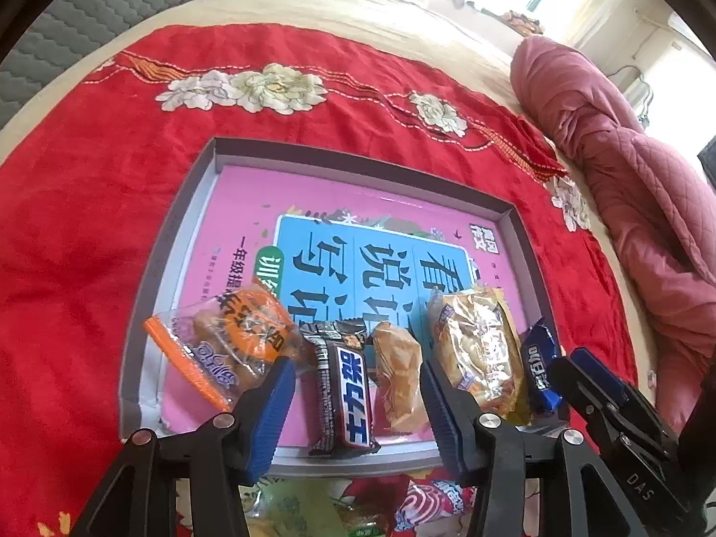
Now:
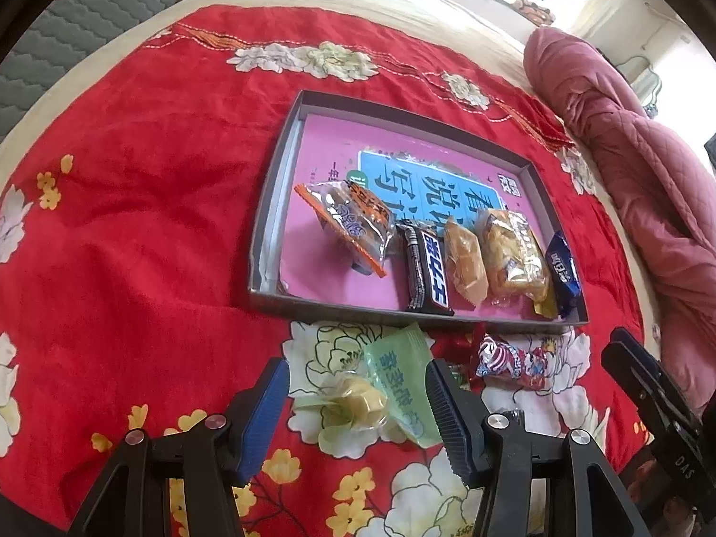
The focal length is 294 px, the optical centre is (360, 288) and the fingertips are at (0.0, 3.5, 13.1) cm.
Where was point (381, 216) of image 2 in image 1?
[268, 345]
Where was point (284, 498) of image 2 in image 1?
out of view
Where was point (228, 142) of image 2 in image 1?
[124, 216]
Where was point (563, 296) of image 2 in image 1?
[539, 401]
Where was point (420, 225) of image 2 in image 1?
[344, 328]
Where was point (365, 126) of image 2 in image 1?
[295, 176]
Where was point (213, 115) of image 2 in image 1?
[115, 178]
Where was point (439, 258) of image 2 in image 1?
[361, 381]
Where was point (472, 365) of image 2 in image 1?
[392, 520]
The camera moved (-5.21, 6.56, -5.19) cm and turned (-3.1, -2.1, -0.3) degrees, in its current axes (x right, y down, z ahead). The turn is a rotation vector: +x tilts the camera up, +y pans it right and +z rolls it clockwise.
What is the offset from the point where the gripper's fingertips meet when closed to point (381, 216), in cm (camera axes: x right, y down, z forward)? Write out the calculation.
Match in image 1: (268, 345)
Lens distortion: small
With the camera's turn undone = (268, 345) rotated by (3.1, 2.1, 0.3) degrees = (280, 328)
Parallax in y = 328 - 216 = 112 px
Pixels from centre = 328 - 288 = 40 px
Depth = (focal length * move down - pixels from centre * move ahead) / parallax = (294 * 6.56 - 40 * (-5.19)) / 112 = (1928.64 - (-207.6)) / 112 = 2136.24 / 112 = 19.1 cm
Right of the camera = (x - centre x) * depth / focal length = (381 - 360) * 19.1 / 294 = 1.4 cm
Down from the camera = (y - centre y) * depth / focal length = (216 - 288) * 19.1 / 294 = -4.7 cm
Offset = (right, down, depth) - fingertips = (1.4, -4.7, 19.1) - (0.0, 3.5, 13.1) = (1.4, -8.2, 6.0) cm
Would the fingertips close on that exact spot? no
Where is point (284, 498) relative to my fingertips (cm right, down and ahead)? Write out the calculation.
Match in image 1: out of view, so can't triangulate
Depth by eye ≈ 12.9 cm
Right of the camera ≈ -4.3 cm
Down from the camera ≈ 11.7 cm
Offset = (right, down, depth) - fingertips = (-4.3, 11.7, 12.9) - (0.0, 3.5, 13.1) = (-4.3, 8.2, -0.2) cm
Would the fingertips close on that exact spot? no
